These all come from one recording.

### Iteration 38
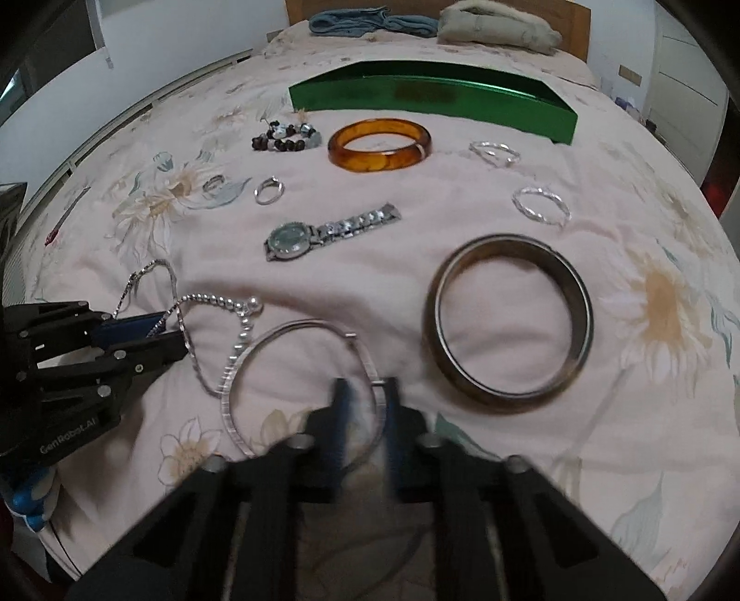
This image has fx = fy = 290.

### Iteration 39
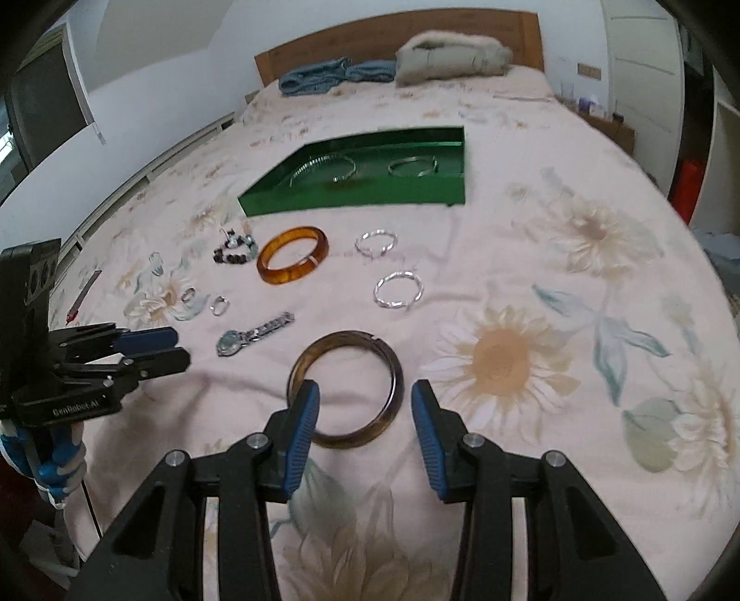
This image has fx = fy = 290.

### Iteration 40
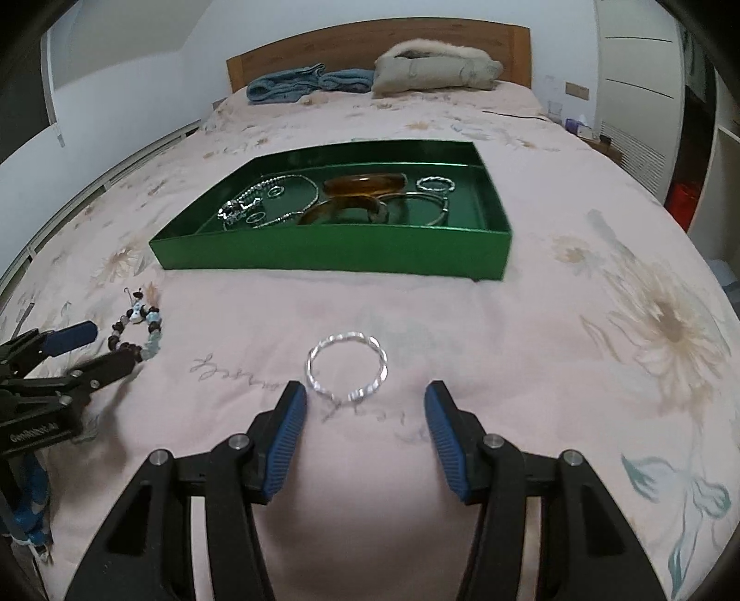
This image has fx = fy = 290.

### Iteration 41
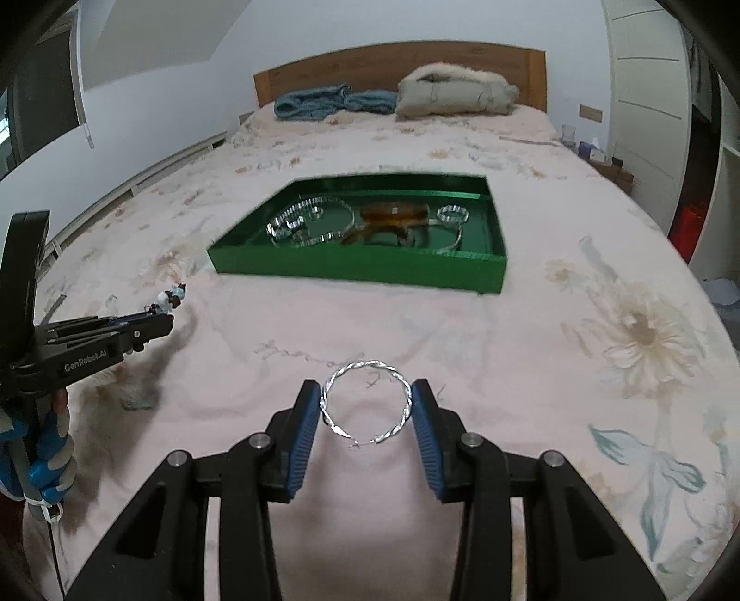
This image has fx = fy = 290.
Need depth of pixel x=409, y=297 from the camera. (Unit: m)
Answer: 0.223 meters
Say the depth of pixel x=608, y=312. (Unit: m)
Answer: 0.172 meters
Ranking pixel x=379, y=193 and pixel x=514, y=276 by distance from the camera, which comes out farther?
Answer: Pixel x=379, y=193
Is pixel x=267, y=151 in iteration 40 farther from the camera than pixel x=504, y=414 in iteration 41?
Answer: Yes
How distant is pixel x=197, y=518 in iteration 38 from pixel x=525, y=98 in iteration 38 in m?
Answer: 0.318 meters
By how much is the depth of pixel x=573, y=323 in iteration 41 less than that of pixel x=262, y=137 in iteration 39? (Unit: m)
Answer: 0.649 meters
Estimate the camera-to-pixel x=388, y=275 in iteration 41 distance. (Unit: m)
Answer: 0.233 meters
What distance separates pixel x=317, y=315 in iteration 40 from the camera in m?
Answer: 0.159 meters
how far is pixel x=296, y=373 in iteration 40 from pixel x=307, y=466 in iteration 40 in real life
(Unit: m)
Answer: 0.047 meters
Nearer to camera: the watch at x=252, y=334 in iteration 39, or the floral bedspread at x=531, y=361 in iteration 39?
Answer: The floral bedspread
